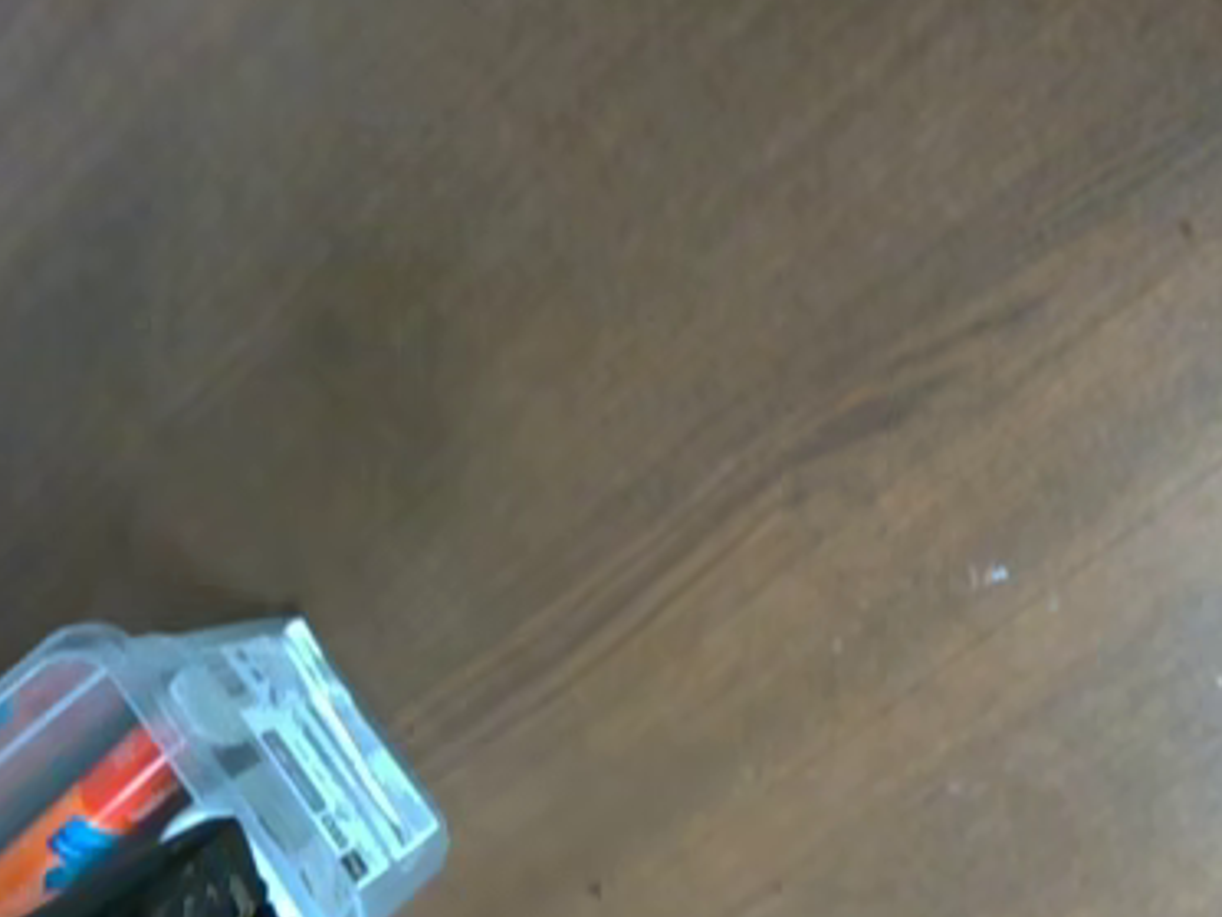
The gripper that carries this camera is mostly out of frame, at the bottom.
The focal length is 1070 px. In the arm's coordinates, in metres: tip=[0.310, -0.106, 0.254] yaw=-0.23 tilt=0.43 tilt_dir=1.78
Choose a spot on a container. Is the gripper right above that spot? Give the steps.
Container: at (238, 695)
Going straight down, the gripper lands at: (928, 561)
Error right in the image ≈ -0.219 m
Error up in the image ≈ -0.043 m
Image right, in the arm's axes = (cos(yaw), sin(yaw)) = (cos(-0.23), sin(-0.23)) = (0.974, -0.228)
Image up, in the arm's axes = (-sin(yaw), cos(yaw)) = (0.228, 0.974)
Move = error right × image right + error up × image up = -0.219 × (0.974, -0.228) + (-0.043) × (0.228, 0.974) = (-0.223, 0.008) m
Target = tip + move = (0.310, -0.106) + (-0.223, 0.008) = (0.087, -0.098) m
Distance to move = √((-0.223)² + 0.008²) = 0.223 m
Lined up (within 0.02 m)? 0.223 ≥ 0.02, so no
